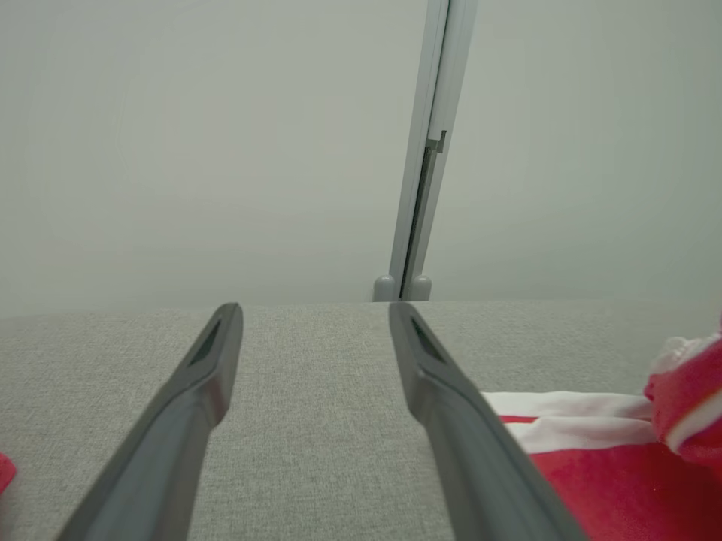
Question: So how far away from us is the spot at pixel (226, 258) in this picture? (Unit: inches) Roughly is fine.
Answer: 26 inches

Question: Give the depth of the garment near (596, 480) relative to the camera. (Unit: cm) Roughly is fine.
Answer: 20 centimetres

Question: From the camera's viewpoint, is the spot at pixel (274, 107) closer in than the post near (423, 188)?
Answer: yes

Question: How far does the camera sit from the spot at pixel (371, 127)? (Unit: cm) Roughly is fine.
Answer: 60 centimetres

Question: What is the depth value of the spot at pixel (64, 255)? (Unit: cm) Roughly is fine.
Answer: 59 centimetres

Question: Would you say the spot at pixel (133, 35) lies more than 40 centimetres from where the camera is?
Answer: yes

